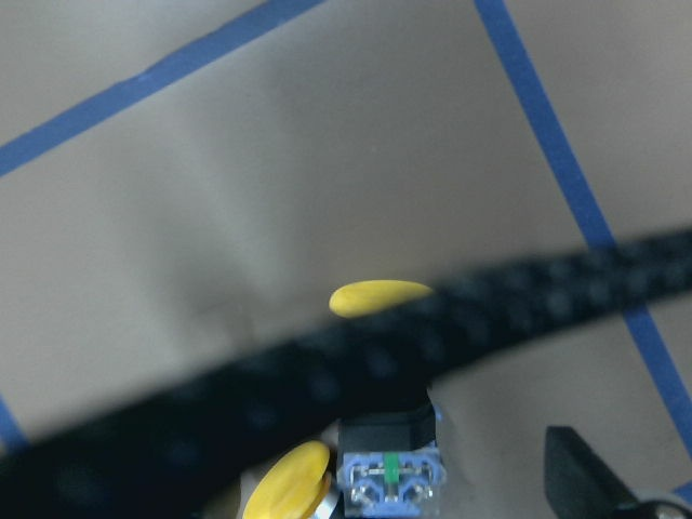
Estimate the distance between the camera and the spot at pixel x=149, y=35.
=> Approximately 7.5 inches
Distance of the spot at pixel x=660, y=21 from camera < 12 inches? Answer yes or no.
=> Yes
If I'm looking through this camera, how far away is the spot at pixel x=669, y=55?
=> Approximately 7.4 inches
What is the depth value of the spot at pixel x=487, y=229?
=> Approximately 7.7 inches
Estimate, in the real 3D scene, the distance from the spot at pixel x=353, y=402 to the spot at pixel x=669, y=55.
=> Approximately 7.0 inches
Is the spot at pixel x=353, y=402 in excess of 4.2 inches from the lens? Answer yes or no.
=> Yes
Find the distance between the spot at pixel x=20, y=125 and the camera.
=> Approximately 7.6 inches
